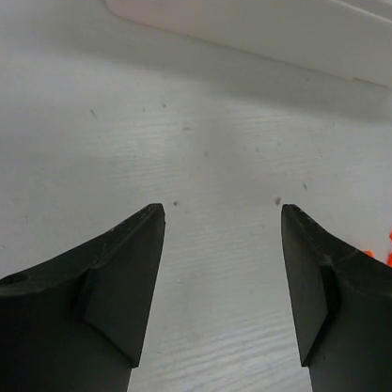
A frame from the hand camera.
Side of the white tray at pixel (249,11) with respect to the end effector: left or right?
Right

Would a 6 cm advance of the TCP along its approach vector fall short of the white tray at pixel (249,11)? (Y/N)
Y

